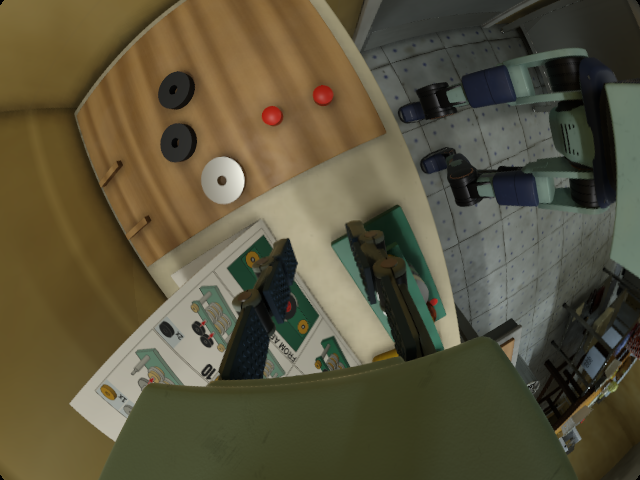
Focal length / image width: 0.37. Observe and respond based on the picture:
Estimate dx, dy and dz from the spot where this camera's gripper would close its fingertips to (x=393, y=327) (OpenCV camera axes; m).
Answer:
(0.027, 0.022, -0.086)

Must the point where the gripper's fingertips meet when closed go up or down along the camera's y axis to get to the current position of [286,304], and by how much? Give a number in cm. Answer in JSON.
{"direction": "down", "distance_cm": 2.8}

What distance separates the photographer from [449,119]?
93.5 cm

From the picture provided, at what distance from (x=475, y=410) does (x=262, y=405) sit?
0.040m

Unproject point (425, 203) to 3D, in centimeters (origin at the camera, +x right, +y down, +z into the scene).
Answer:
(13.9, -4.8, 29.1)

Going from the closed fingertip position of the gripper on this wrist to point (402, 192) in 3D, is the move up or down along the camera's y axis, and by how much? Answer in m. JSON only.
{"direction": "up", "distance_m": 0.071}

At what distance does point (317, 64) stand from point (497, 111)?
4.114 feet

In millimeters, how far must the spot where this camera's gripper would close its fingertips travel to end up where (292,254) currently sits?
27

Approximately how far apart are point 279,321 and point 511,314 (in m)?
2.052

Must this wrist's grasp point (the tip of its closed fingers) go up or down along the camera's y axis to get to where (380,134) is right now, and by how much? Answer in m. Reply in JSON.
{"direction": "up", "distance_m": 0.134}

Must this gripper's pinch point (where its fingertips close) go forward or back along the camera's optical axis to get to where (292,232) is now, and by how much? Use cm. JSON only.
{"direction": "forward", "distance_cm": 13.8}

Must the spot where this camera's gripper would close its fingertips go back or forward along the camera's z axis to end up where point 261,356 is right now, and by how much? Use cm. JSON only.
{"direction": "back", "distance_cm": 7.1}

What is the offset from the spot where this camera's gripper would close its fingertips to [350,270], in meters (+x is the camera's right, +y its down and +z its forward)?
(0.039, 0.029, 0.140)

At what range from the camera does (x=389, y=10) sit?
479mm

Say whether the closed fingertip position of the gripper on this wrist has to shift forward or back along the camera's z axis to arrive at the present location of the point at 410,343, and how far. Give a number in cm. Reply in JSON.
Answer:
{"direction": "back", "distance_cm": 10.5}

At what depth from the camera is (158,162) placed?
263 millimetres

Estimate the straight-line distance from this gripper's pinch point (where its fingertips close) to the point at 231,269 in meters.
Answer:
0.127

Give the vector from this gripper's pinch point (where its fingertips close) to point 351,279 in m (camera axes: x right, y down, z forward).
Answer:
(0.044, 0.045, 0.163)

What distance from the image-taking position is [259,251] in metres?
0.284

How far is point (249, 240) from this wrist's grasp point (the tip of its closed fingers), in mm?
135
